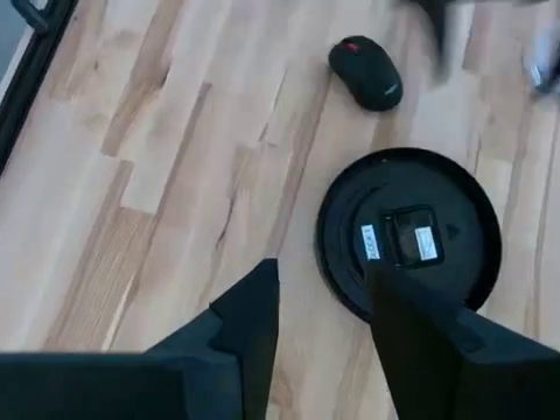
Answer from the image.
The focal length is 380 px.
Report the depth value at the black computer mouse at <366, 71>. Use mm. ~449 millimetres.
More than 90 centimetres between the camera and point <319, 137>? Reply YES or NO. NO.
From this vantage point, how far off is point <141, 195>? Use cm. ~43.9 centimetres.
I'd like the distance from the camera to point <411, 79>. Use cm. ~48.2 centimetres.
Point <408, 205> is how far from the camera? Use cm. ~41.3 centimetres.
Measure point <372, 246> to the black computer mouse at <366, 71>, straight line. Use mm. ~210 millimetres.
